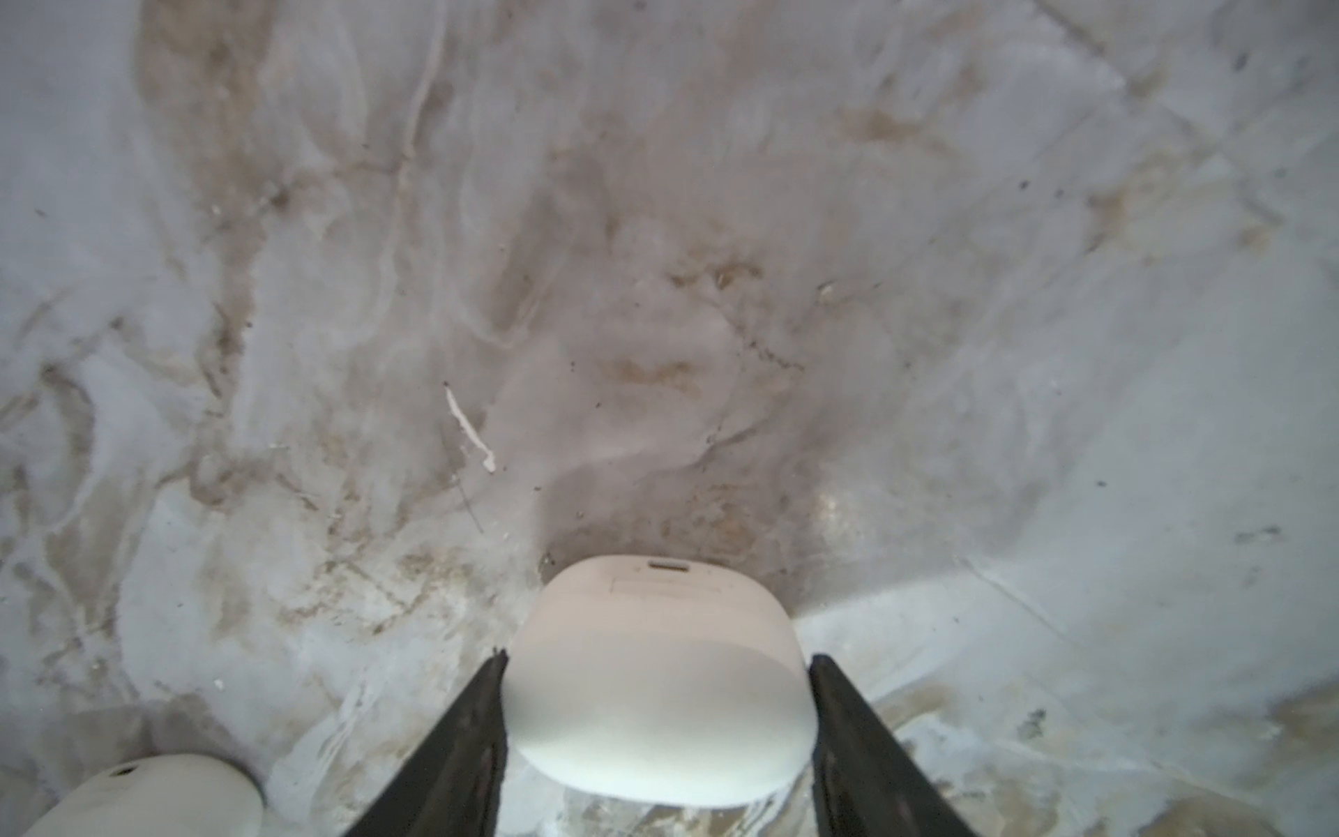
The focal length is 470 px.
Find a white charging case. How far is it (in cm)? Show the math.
Pixel: (657, 699)
Edges: (508, 663), (811, 698)
Apparent size = √((811 − 508)² + (698 − 663)²) = 305 px
Actual size ≈ 5.1 cm
Distance from the camera = focal length × actual size / apparent size = 470 × 5.1 / 305 = 7.9 cm
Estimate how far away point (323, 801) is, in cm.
14.3
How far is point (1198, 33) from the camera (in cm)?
6.7
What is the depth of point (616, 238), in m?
0.083
